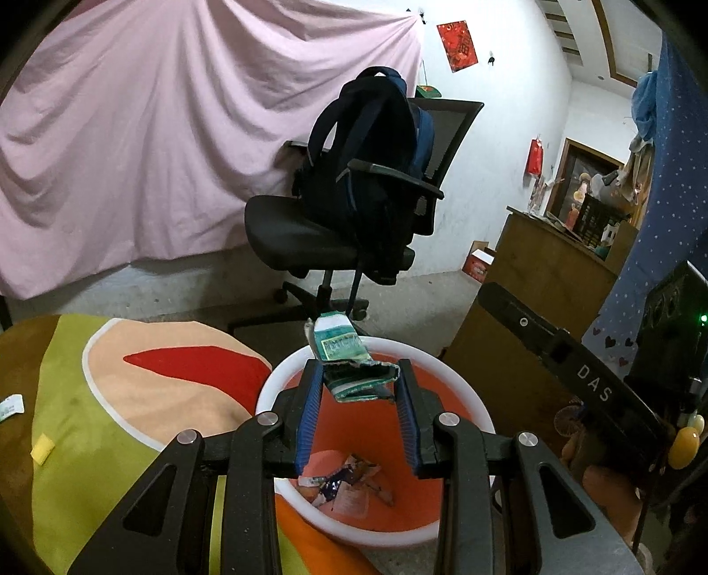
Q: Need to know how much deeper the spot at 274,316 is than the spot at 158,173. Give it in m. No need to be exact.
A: 0.33m
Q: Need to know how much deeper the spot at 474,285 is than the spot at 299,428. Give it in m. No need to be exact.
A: 1.93m
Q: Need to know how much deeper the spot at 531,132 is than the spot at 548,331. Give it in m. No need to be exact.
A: 1.67m
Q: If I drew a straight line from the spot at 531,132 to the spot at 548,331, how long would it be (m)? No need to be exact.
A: 2.76m
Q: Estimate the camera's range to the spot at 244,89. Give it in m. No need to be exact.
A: 0.64m
